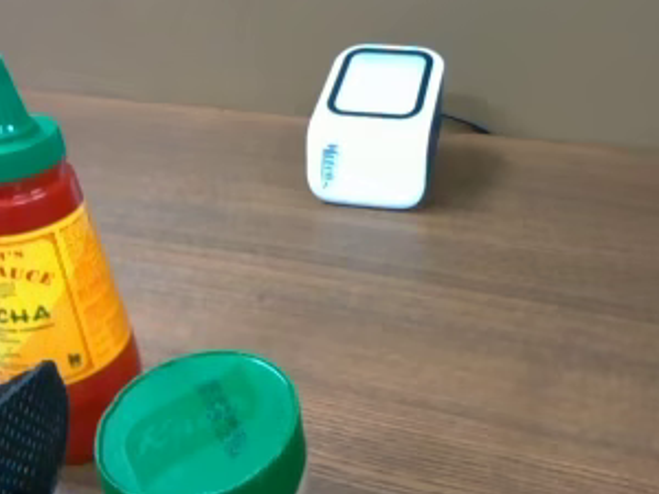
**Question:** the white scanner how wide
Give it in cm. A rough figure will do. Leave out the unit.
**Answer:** 9

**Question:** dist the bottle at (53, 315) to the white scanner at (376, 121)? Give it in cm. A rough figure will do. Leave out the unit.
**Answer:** 27

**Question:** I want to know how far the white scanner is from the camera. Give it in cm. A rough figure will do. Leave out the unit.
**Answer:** 52

